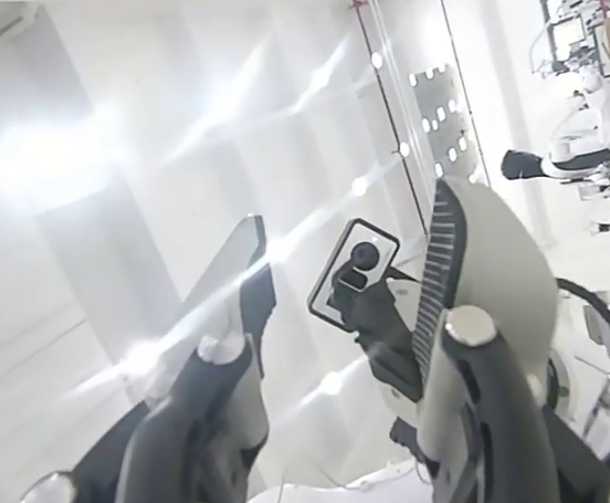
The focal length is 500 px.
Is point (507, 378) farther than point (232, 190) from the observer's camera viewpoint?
No

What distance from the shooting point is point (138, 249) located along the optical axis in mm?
4885

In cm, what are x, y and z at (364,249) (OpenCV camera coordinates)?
(3.7, -0.3, 29.9)

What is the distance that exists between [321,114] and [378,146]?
1.030 meters

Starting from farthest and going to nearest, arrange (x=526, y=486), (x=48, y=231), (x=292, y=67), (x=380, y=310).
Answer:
(x=292, y=67), (x=48, y=231), (x=380, y=310), (x=526, y=486)

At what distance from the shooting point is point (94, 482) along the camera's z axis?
81 mm

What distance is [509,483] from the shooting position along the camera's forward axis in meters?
0.068

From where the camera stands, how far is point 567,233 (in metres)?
6.343

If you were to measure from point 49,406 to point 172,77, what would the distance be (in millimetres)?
3294

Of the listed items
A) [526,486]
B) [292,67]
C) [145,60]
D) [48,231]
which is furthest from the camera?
[292,67]

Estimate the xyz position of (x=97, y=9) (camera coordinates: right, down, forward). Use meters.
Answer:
(-1.974, -2.359, 4.732)

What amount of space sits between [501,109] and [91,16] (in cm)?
501.2

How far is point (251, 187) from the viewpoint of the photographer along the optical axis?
558.8 centimetres

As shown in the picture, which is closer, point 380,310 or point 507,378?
point 507,378

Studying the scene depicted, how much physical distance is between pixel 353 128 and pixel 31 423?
4.740 meters

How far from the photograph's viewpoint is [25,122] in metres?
4.436

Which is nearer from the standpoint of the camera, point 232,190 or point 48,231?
point 48,231

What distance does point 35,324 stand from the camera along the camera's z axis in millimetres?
4495

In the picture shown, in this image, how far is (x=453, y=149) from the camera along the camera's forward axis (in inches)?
269.94

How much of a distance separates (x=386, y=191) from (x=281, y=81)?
6.853ft

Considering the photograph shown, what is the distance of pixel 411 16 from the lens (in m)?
6.663

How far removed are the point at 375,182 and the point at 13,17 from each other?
4.362 meters

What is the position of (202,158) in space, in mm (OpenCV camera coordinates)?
(-1056, -1018, 5276)
